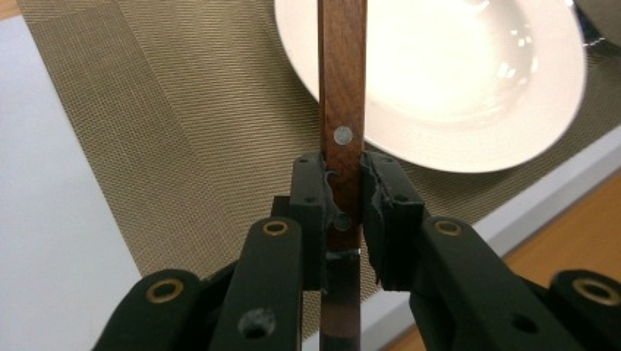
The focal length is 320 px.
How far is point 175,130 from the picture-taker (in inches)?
7.85

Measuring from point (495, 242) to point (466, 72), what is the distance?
0.405 ft

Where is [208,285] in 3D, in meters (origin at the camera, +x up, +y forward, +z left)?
(-0.021, 0.060, 0.019)

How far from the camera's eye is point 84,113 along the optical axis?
19.3 cm

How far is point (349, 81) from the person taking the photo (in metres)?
0.090

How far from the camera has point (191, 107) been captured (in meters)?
0.205

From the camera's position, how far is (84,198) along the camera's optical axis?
0.181 m

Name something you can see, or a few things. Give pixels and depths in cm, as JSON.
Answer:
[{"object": "brown wooden handle", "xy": [340, 81], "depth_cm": 9.0}, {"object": "white deep plate", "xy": [470, 81], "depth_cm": 23.2}, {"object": "woven placemat", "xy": [182, 132], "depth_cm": 20.0}]

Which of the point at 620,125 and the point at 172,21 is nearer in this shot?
the point at 172,21

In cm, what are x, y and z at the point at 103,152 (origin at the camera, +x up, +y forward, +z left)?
(1.4, 18.9, 12.4)

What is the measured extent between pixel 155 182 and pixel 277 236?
0.491 feet

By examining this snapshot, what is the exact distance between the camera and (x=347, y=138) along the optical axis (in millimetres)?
92

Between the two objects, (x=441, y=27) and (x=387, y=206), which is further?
(x=441, y=27)

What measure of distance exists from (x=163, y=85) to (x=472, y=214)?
0.221 meters

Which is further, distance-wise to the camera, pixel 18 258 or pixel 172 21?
pixel 172 21

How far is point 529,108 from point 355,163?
0.179 meters

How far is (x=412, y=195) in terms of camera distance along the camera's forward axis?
7.0cm

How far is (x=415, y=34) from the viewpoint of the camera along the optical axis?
0.788ft
